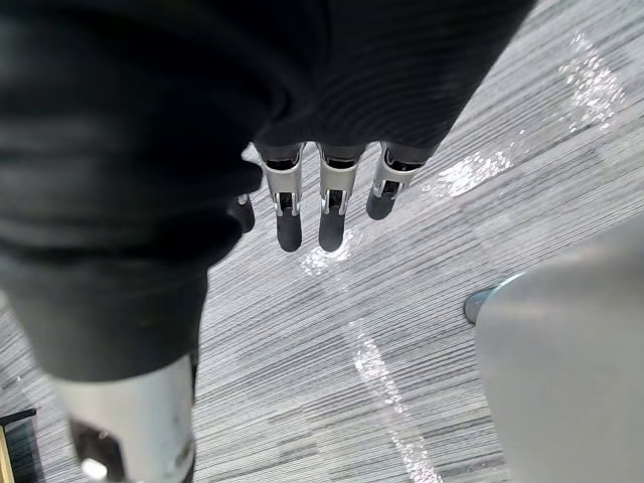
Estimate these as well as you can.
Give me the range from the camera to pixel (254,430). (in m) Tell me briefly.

Pixel (254,430) appears at a camera distance of 0.666 meters.

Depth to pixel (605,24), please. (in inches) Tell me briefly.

Pixel (605,24) lies at roughly 16.8 inches from the camera.

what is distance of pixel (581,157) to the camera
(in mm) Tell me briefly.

In camera coordinates, pixel (581,157) has a depth of 440 millimeters.

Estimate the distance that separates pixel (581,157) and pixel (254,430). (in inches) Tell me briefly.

The direct distance between pixel (581,157) and pixel (254,430) works out to 30.8 inches.

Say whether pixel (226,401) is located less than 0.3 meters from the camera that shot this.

no

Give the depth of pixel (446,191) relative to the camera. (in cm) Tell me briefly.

Along the camera's viewing axis, pixel (446,191) is 51.5 centimeters out.

